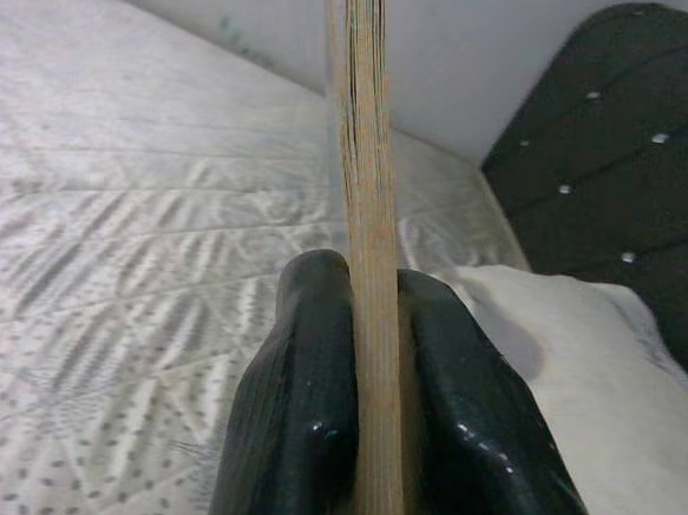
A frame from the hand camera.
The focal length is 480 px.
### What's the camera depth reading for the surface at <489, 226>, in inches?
43.2

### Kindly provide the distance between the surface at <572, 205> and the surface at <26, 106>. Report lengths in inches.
37.9

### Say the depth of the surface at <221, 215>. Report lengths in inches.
27.0

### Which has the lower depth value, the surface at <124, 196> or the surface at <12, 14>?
surface at <124, 196>

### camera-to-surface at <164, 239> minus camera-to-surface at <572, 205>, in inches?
-14.5

